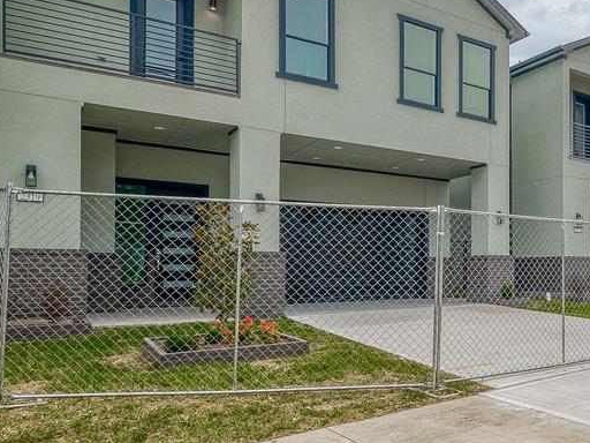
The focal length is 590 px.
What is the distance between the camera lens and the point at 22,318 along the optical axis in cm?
992

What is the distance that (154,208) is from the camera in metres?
13.4

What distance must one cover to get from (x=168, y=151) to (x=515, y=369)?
9.28m

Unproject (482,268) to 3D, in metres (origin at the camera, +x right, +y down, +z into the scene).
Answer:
(4.68, 1.18, 14.33)

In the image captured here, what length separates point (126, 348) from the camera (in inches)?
343

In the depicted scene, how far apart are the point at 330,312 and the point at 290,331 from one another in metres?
3.14

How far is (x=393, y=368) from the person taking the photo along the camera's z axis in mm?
7294

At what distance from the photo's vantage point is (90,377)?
717 centimetres

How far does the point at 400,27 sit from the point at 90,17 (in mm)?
6438

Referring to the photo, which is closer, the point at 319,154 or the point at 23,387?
the point at 23,387

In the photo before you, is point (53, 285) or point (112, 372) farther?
point (53, 285)

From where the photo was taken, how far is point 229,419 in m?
5.43

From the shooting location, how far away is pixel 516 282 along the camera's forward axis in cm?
1630

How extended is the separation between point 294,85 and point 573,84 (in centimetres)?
1053

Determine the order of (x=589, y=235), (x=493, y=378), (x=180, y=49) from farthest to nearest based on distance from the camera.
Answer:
1. (x=589, y=235)
2. (x=180, y=49)
3. (x=493, y=378)

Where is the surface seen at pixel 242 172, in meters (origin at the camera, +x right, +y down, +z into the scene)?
(-0.94, -0.95, 11.57)

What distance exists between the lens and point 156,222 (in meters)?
13.5

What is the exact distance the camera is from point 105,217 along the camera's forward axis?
472 inches

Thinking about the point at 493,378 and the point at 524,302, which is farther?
the point at 524,302

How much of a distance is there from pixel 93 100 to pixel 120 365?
4691 mm

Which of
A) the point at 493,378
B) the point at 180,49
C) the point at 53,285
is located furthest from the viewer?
the point at 180,49

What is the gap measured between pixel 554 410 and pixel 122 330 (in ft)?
22.8

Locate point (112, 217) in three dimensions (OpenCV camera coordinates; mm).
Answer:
(-3417, -123, 12231)
